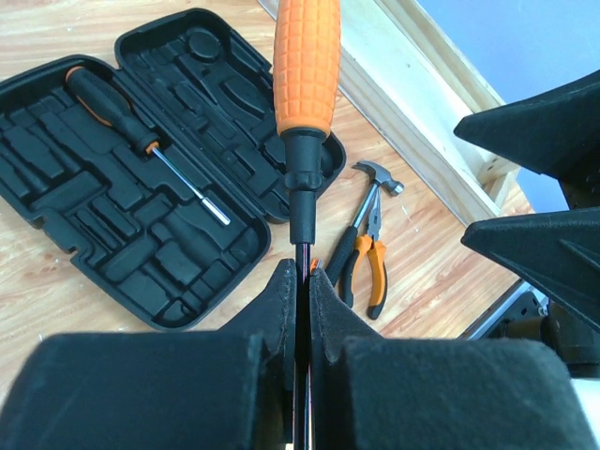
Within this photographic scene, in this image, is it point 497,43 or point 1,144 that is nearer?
point 1,144

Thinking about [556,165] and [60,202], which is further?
[60,202]

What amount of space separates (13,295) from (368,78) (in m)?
0.452

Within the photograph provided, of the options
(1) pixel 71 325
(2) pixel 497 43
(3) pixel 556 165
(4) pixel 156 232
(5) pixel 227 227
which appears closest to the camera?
(3) pixel 556 165

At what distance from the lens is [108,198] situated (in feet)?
1.029

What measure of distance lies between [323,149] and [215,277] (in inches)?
8.21

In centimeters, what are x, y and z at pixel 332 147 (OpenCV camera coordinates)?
(3.3, -9.9, 45.0)

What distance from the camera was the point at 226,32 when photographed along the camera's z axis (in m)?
0.428

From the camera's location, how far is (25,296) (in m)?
0.284

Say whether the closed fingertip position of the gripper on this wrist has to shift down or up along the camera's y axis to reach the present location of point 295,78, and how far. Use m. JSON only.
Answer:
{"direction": "up", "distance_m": 0.073}

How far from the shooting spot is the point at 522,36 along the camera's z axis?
61.9cm

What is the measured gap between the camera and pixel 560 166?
0.226 meters

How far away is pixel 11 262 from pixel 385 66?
553 mm

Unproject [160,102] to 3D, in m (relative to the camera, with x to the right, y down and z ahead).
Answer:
(-0.141, -0.123, 0.355)

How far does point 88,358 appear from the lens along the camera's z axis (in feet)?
0.106

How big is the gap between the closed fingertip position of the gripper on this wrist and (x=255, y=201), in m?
0.228

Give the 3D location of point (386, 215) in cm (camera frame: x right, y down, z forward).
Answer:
(10.7, -1.7, 48.6)

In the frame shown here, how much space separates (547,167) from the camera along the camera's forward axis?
0.228 metres

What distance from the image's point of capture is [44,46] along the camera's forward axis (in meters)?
0.354

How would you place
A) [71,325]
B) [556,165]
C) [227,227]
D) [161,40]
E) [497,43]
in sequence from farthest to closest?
[497,43] → [161,40] → [227,227] → [71,325] → [556,165]

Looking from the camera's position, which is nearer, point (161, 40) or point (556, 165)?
point (556, 165)

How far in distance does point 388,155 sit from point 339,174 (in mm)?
100

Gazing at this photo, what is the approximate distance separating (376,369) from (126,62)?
1.364 ft

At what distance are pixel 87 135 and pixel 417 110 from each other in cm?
47.2

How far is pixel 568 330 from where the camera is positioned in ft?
1.318

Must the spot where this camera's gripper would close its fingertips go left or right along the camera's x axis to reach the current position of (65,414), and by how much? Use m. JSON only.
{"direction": "left", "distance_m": 0.019}

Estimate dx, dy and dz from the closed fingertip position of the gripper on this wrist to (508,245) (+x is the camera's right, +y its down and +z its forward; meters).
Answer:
(0.086, -0.011, 0.004)
